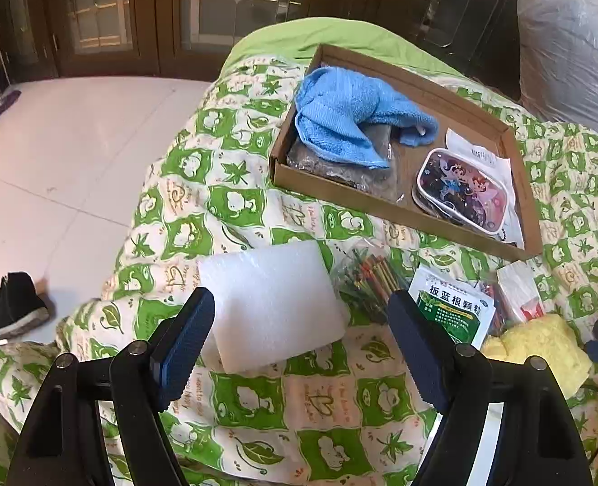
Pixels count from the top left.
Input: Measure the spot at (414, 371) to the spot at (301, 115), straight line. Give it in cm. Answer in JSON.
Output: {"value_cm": 19.7}
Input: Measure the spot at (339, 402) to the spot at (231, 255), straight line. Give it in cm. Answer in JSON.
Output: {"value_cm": 12.0}
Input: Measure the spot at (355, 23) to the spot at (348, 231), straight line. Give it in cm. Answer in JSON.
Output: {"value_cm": 35.6}
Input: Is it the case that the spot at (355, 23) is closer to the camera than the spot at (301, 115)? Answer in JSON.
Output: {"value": false}
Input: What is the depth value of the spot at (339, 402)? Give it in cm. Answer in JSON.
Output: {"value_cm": 16.4}
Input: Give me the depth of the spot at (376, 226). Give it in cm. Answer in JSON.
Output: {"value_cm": 23.4}
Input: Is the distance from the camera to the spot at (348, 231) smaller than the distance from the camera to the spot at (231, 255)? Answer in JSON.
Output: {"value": false}
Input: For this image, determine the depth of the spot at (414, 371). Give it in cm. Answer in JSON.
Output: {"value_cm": 8.3}
